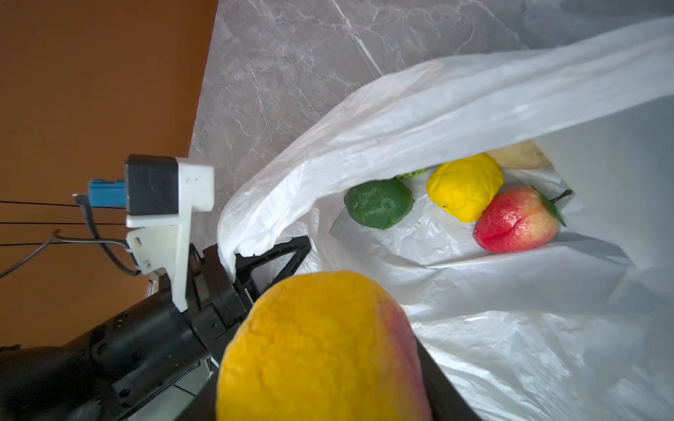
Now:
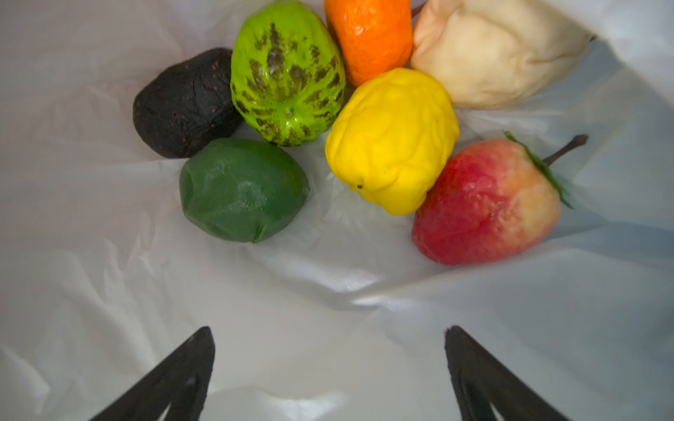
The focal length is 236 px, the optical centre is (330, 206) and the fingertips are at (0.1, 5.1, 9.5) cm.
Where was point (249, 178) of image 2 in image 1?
[388, 196]
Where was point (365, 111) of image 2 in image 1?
[450, 173]
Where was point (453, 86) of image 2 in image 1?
[499, 160]
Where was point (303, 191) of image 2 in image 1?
[411, 203]
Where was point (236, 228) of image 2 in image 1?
[378, 220]
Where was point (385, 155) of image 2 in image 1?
[459, 195]
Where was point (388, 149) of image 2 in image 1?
[461, 192]
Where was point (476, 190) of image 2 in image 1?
[507, 213]
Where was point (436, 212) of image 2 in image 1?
[486, 223]
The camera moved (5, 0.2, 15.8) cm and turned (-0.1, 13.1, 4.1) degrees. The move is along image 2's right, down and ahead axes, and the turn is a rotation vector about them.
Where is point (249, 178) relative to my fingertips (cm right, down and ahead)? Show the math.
In image 1: (388, 196)
Lens distortion: small
With the camera's turn undone = (388, 196) rotated by (0.1, -13.1, -4.1) degrees = (332, 194)
Parallax in x = 332 − 249 = 83 px
Pixels from centre = 332 − 330 = 2 px
Depth = (focal length × move right − pixels from centre × move ahead) ÷ parallax = (236 × 5 − 2 × 15.8) ÷ 83 = (1180 − 31.6) ÷ 83 = 1148.4 ÷ 83 = 13.8 cm
Right of the camera = (x − centre x) × depth ÷ focal length = (249 − 330) × 13.8 ÷ 236 = -4.7 cm
Down from the camera = (y − centre y) × depth ÷ focal length = (178 − 206) × 13.8 ÷ 236 = -1.6 cm
From the fingertips = (right, down, depth) − fingertips = (-4.7, -1.6, 13.8) − (0.1, 5.1, 9.5) = (-4.8, -6.7, 4.3) cm
If I closed now, would that point be between the fingertips? no
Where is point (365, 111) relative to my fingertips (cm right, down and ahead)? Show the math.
In image 1: (450, 173)
Lens distortion: small
With the camera's turn undone = (450, 173) rotated by (0.1, -13.1, -4.1) degrees = (386, 169)
Parallax in y = 169 − 111 = 58 px
Pixels from centre = 169 − 206 = -37 px
Depth = (focal length × move down − pixels from centre × move ahead) ÷ parallax = (236 × 0.2 − (-37) × 15.8) ÷ 58 = (47.2 − (-584.6)) ÷ 58 = 631.8 ÷ 58 = 10.9 cm
Right of the camera ≈ 1.7 cm
Down from the camera ≈ -4.1 cm
From the fingertips = (right, down, depth) − fingertips = (1.7, -4.1, 10.9) − (0.1, 5.1, 9.5) = (1.6, -9.2, 1.4) cm
If I closed now, would that point be between the fingertips? no
